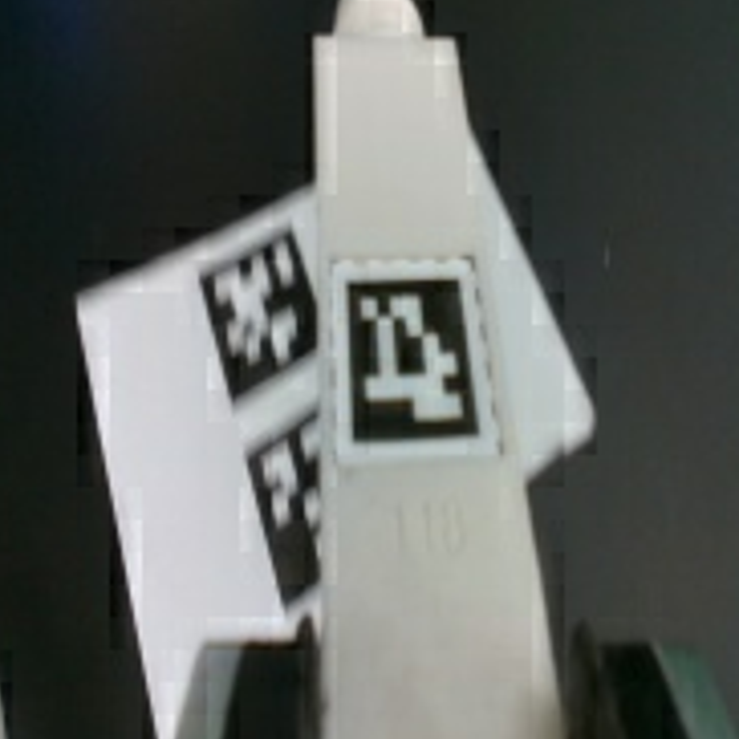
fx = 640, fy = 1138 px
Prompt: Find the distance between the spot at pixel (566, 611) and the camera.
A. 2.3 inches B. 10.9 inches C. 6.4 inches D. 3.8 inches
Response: B.

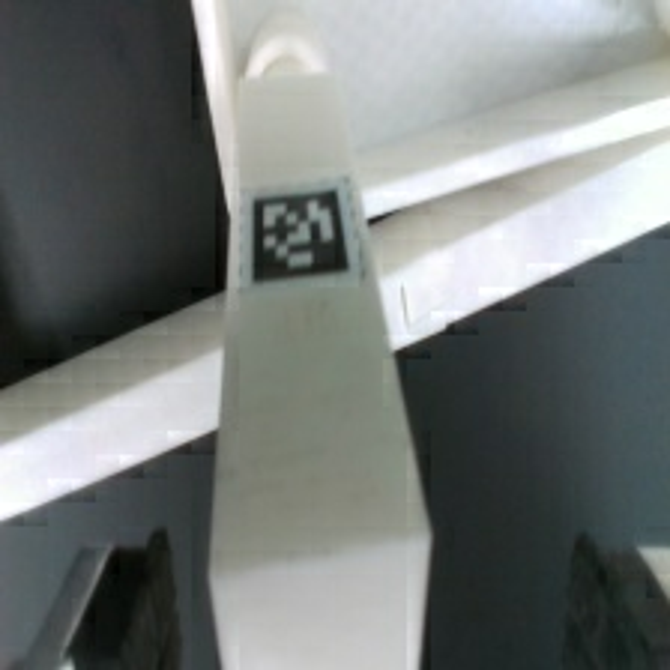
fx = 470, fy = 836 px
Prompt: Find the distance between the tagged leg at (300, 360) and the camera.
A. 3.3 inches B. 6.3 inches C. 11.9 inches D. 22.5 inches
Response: A.

